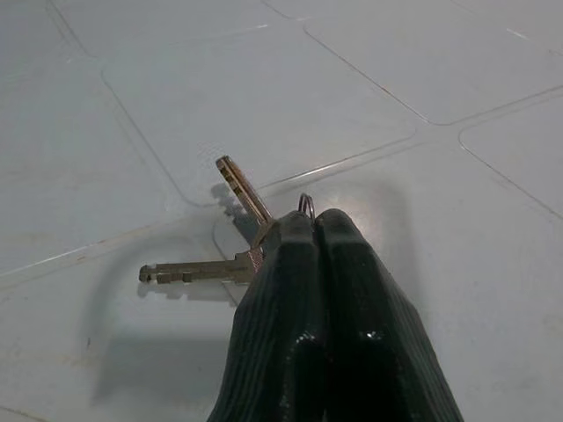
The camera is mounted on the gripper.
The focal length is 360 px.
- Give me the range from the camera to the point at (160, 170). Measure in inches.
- 5.2 inches
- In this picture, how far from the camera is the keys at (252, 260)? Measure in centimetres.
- 11.1 centimetres
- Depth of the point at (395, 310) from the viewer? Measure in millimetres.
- 62 millimetres
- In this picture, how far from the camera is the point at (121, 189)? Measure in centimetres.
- 12.6 centimetres
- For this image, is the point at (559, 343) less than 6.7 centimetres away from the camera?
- No
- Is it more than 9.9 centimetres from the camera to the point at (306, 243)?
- No
